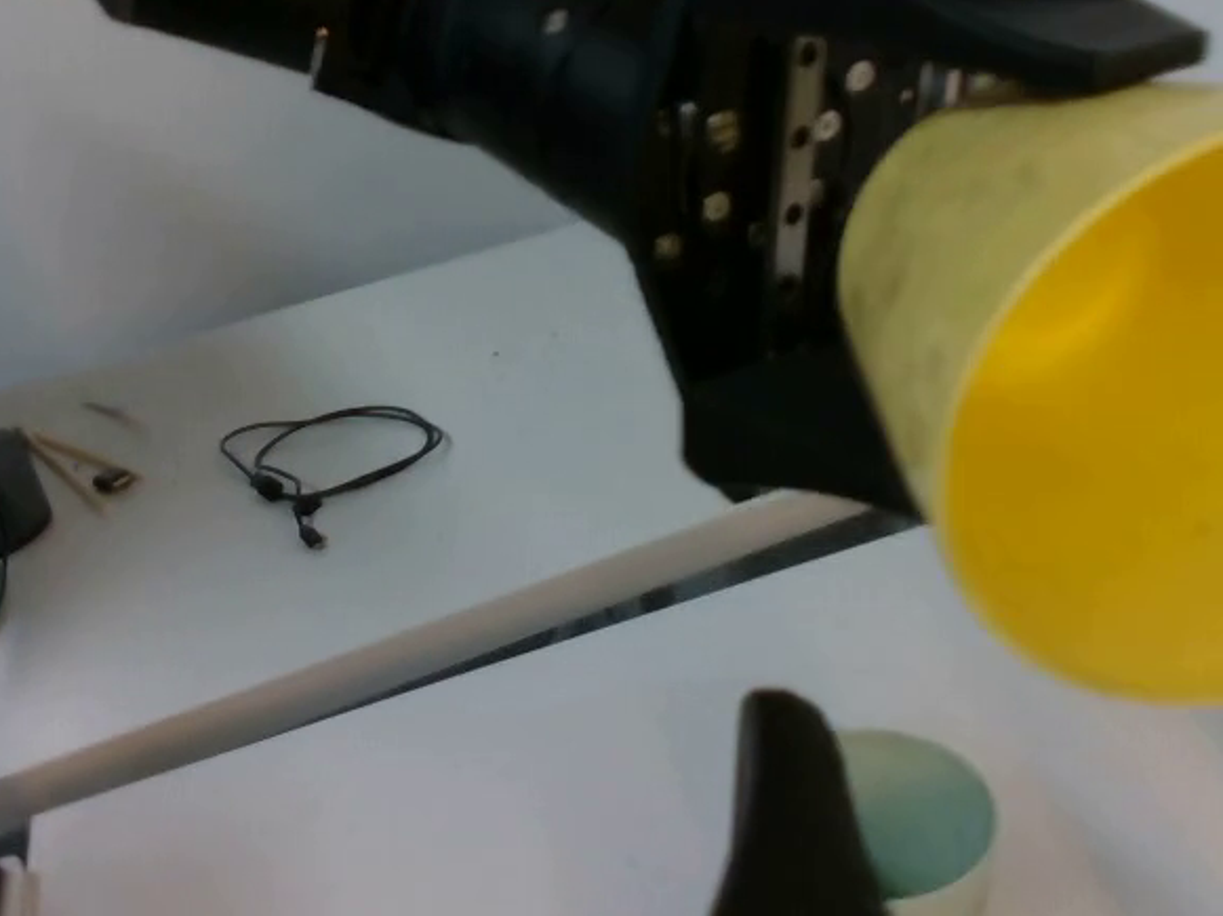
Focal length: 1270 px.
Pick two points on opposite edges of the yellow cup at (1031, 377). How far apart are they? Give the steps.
Actual span ≈ 7.2 cm
Edge pixels: (1031, 102), (1031, 653)
Apparent span = 653 - 102 = 551 px
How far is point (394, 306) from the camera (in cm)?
111.5
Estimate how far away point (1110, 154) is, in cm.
14.0
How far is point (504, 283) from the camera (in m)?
1.121
